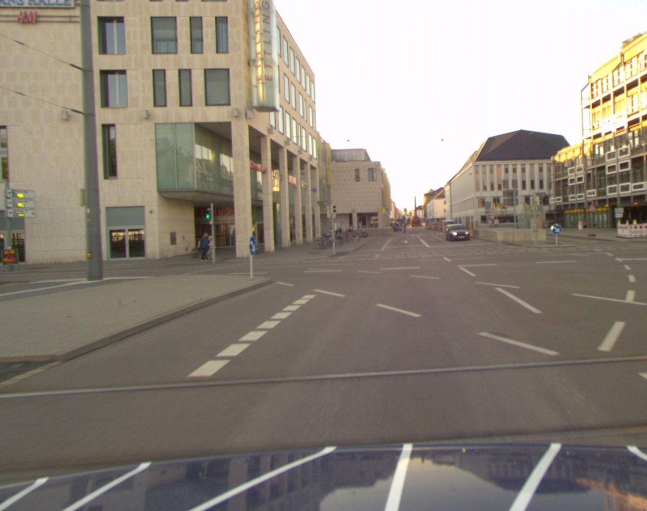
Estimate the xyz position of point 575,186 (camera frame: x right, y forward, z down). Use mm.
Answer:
(42039, 65339, -11382)

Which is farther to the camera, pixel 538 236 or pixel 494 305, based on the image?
pixel 538 236

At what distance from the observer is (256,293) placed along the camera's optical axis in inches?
481

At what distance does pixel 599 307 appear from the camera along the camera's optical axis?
7.36m

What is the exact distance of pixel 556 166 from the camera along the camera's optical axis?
65443mm

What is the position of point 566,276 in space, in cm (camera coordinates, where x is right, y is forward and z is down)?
(717, 1175, 64)

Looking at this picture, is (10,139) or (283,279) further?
(10,139)

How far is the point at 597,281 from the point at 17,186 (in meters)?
34.9

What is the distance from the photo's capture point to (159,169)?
31.5 m

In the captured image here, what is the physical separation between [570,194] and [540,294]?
62307 mm

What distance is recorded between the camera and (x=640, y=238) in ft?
92.3

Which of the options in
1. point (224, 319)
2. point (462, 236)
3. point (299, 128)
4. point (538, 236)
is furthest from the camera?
point (299, 128)

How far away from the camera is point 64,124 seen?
105ft

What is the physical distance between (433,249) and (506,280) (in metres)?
14.9

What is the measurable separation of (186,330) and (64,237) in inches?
1117

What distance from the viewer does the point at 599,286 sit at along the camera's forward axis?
30.9 ft

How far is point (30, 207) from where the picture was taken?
2972 centimetres

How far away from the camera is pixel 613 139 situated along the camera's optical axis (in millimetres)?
45842

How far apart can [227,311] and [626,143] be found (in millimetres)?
53847

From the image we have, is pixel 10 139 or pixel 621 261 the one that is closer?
pixel 621 261

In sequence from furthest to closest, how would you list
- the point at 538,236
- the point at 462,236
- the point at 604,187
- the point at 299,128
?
the point at 604,187 → the point at 299,128 → the point at 462,236 → the point at 538,236

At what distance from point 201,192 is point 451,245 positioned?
1789 cm

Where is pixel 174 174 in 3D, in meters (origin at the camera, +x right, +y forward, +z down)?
(-9.41, 31.37, -5.48)
